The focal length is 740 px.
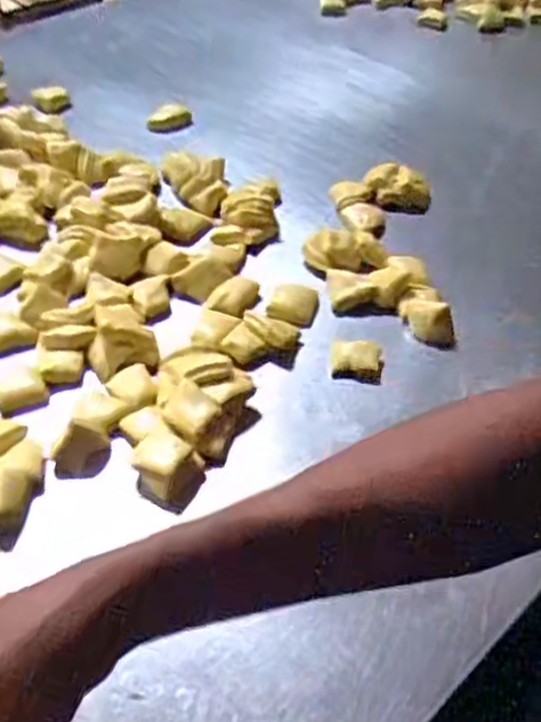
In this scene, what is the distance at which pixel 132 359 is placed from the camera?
612 millimetres

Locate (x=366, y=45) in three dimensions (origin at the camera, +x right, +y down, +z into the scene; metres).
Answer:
(0.138, -0.450, 1.079)

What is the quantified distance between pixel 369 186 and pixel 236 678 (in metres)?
0.527

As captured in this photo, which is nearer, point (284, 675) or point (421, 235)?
point (284, 675)

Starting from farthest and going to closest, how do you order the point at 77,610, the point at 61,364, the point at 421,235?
the point at 421,235, the point at 61,364, the point at 77,610

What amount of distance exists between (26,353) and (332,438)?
26.4 centimetres

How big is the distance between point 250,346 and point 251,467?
0.119 m

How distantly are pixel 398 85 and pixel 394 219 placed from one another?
31.1 centimetres

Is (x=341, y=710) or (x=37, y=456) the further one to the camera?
(x=37, y=456)

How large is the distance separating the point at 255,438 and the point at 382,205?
339mm

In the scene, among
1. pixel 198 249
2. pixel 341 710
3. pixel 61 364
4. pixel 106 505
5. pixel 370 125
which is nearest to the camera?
pixel 341 710

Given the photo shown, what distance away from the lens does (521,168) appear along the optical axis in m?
0.857

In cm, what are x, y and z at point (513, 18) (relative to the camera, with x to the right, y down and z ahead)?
(37.9, -53.3, 117.7)

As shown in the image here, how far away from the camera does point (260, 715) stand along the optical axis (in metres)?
0.417

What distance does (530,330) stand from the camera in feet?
2.157

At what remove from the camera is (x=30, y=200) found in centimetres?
76.9

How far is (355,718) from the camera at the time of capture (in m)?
0.425

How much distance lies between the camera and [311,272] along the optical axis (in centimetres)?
71.8

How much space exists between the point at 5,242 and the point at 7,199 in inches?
1.95

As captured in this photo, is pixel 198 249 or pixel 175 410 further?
pixel 198 249

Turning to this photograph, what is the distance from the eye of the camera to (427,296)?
66.1cm

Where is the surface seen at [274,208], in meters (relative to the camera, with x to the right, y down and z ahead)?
(0.004, -0.155, 0.762)

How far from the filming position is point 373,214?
76.9cm
